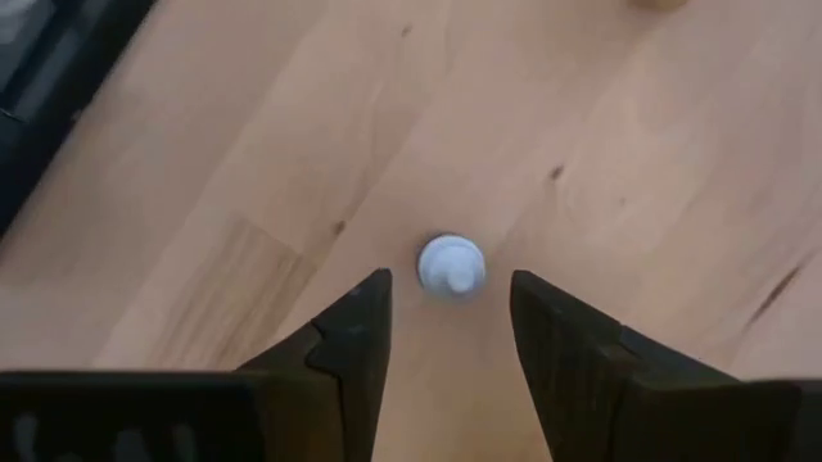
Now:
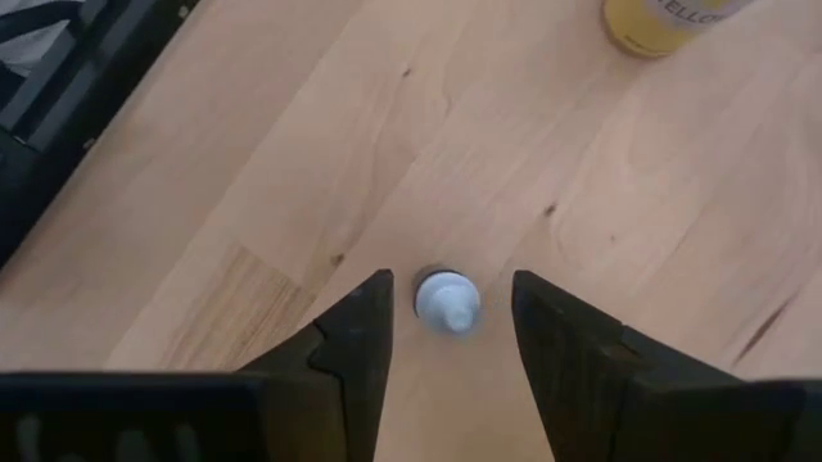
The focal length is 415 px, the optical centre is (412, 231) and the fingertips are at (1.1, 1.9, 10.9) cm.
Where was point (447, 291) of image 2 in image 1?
[450, 254]
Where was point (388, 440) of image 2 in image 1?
[387, 426]
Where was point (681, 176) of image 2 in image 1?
[690, 135]
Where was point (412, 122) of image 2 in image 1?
[412, 83]
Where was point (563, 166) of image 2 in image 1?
[569, 126]
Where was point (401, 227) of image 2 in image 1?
[402, 193]
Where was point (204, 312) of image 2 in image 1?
[204, 285]
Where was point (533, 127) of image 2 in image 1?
[539, 85]
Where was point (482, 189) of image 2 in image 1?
[485, 152]
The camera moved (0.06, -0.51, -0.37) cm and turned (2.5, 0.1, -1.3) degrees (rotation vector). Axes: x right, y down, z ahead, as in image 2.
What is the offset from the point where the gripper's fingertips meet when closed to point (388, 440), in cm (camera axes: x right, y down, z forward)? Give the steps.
Match in image 1: (387, 426)
Lens distortion: small
Without the rotation = (387, 426) rotated by (-2.5, -0.1, 1.3) degrees = (381, 448)
Disparity in y = 448 - 440 = 8 px, too small to triangulate
Depth ≈ 14.0 cm
Right of the camera = (x - centre x) × depth / focal length = (388 - 412) × 14.0 / 415 = -0.8 cm
Down from the camera = (y - centre y) × depth / focal length = (440 - 231) × 14.0 / 415 = 7.1 cm
Offset = (right, down, depth) - fingertips = (-0.8, 7.1, 14.0) - (1.1, 1.9, 10.9) = (-1.9, 5.2, 3.1) cm
Between the fingers? no
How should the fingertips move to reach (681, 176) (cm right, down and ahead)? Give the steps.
Match in image 1: (690, 135)
Lens distortion: small
Without the rotation = (690, 135) rotated by (-2.5, -0.1, 1.3) degrees = (688, 160)
Disparity in y = 160 - 176 = -16 px
Pixels from centre = 160 - 231 = -71 px
Depth = (focal length × move down - pixels from centre × move ahead) / disparity = (415 × (-0.51) - (-71) × (-0.37)) / (-16) = (-211.65 - 26.27) / (-16) = -237.92 / (-16) = 14.9 cm
Right of the camera = (x - centre x) × depth / focal length = (681 - 412) × 14.9 / 415 = 9.7 cm
Down from the camera = (y - centre y) × depth / focal length = (176 - 231) × 14.9 / 415 = -2.0 cm
Offset = (right, down, depth) - fingertips = (9.7, -2.0, 14.9) - (1.1, 1.9, 10.9) = (8.6, -3.9, 4.0) cm
Between the fingers? no
